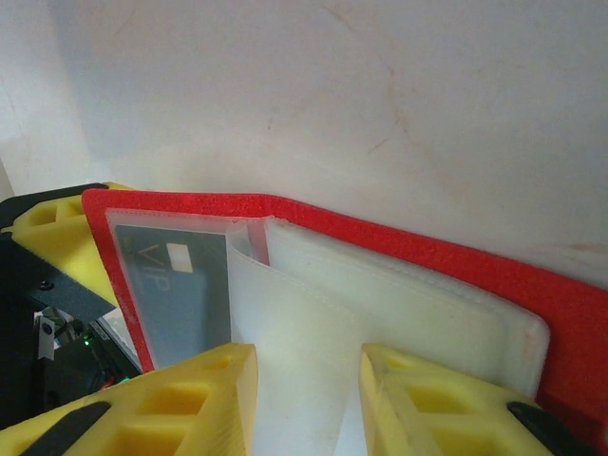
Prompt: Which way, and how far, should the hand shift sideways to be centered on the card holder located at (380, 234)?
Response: 1.7 cm to the right.

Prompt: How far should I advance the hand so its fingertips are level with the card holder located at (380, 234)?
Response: 0.9 cm.

